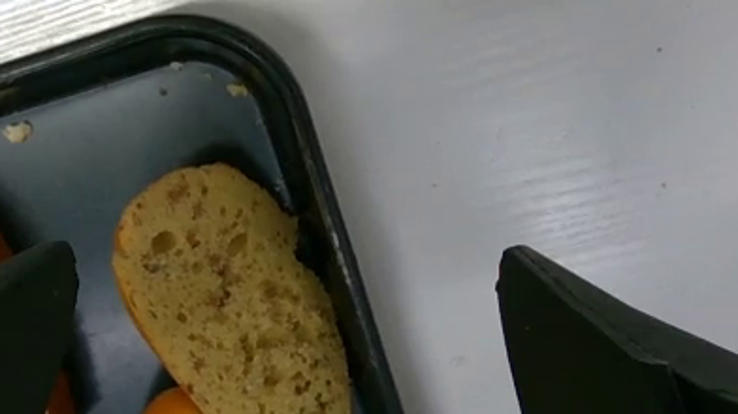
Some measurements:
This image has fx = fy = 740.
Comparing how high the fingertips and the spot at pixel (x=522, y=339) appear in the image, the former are higher.
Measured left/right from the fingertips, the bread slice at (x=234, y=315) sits 1.8 cm left.
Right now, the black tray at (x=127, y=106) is 10.9 cm from the gripper tips.
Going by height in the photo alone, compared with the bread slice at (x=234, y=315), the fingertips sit higher.
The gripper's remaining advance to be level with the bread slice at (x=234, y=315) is 2.9 cm.
